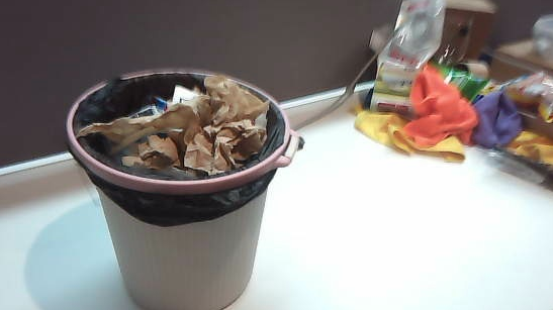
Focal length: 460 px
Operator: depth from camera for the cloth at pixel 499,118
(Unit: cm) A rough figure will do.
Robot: roughly 104 cm
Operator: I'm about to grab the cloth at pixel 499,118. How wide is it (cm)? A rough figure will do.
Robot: roughly 9 cm
